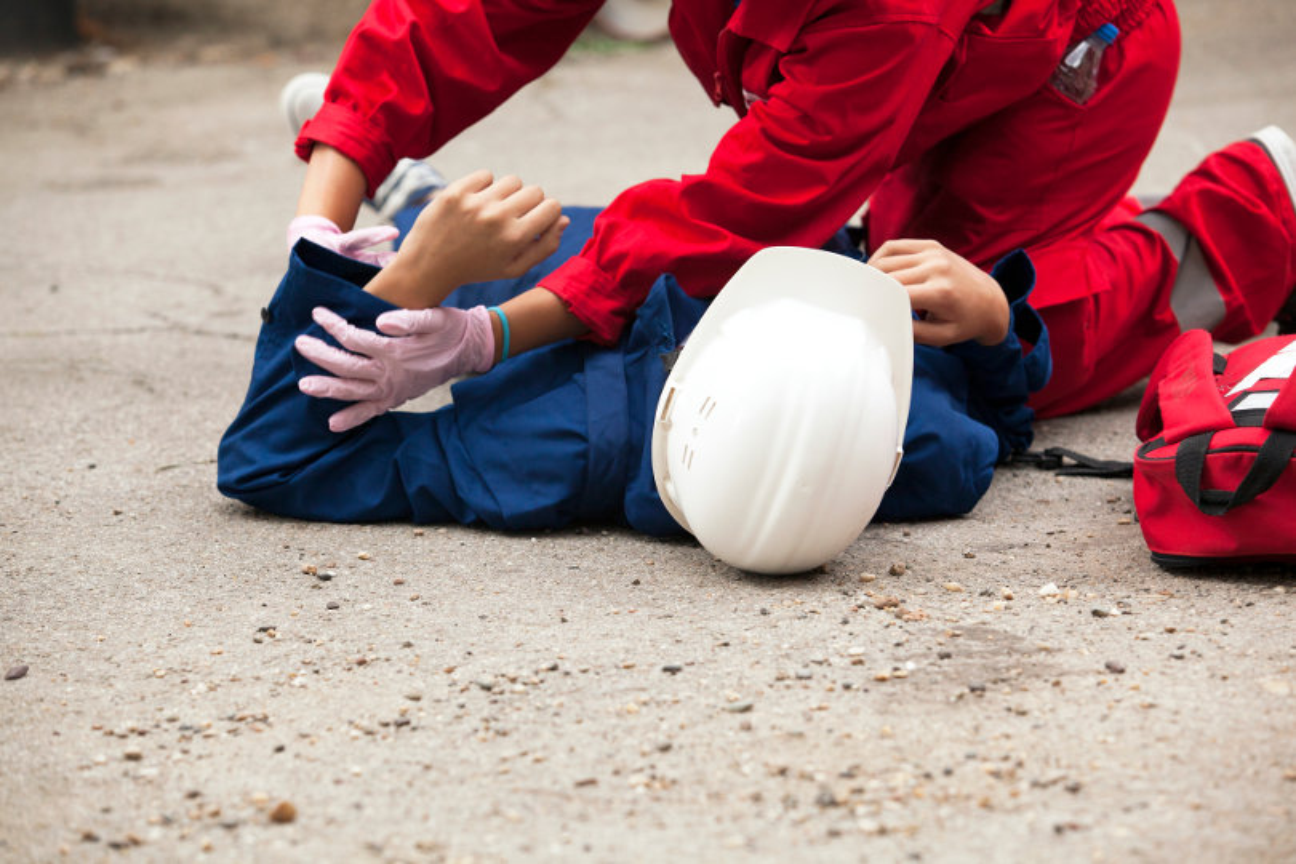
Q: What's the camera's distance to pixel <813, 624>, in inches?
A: 67.6 in
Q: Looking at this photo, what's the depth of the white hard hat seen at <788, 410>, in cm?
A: 172.2 cm
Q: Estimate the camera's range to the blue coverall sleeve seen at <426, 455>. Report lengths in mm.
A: 1962 mm
